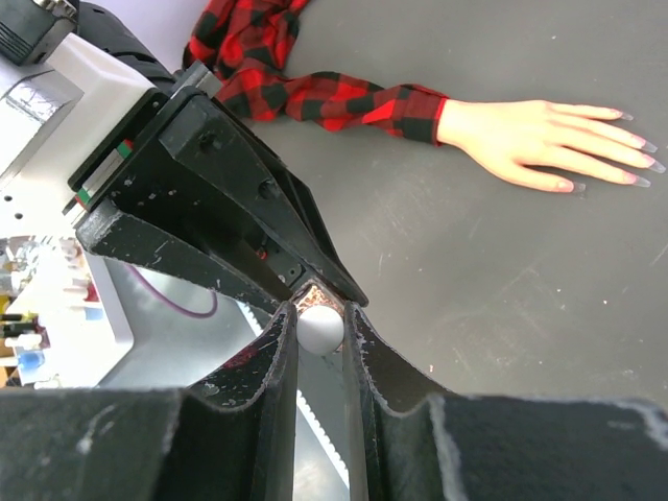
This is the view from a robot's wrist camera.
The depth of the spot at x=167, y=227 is 176 mm.
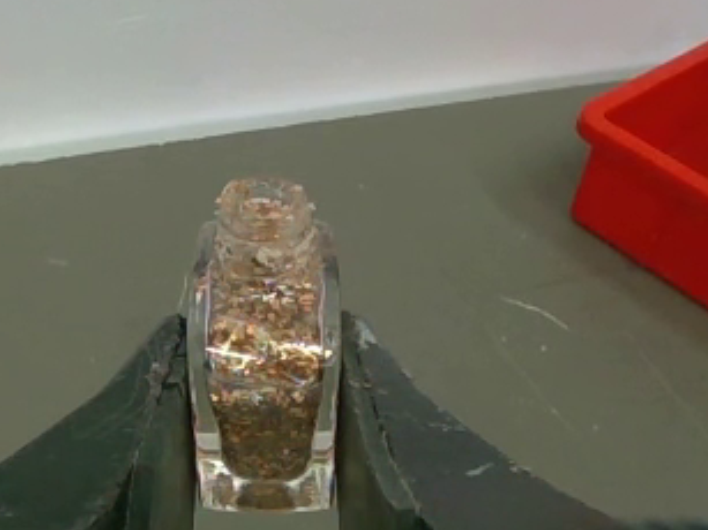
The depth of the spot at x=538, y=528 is 40 mm.
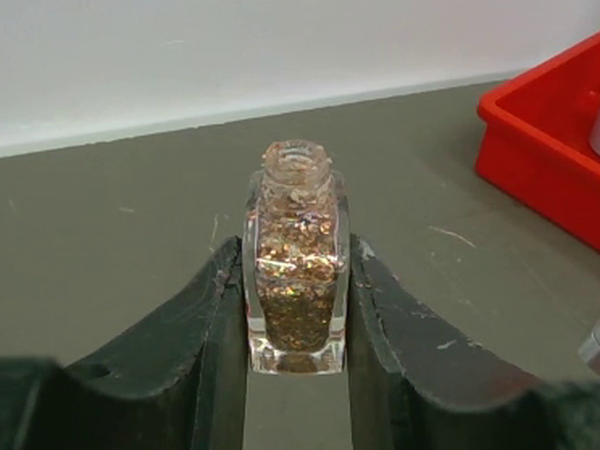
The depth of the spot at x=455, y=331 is 94 mm.
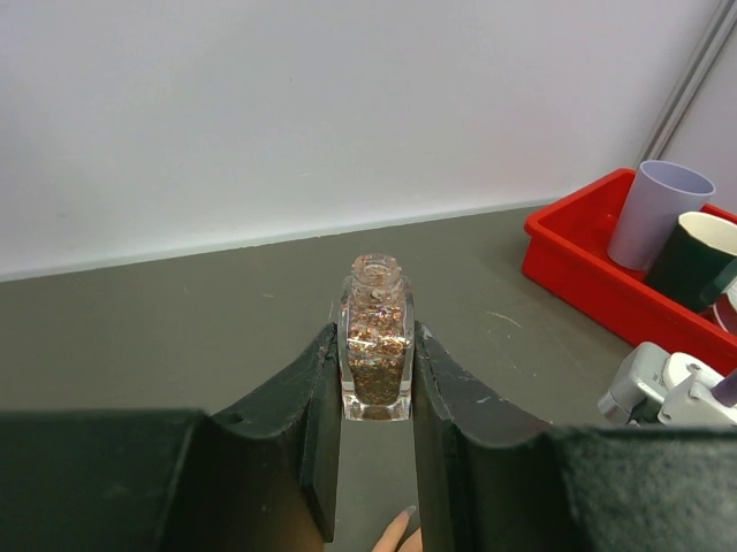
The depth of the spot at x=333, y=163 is 574 mm.
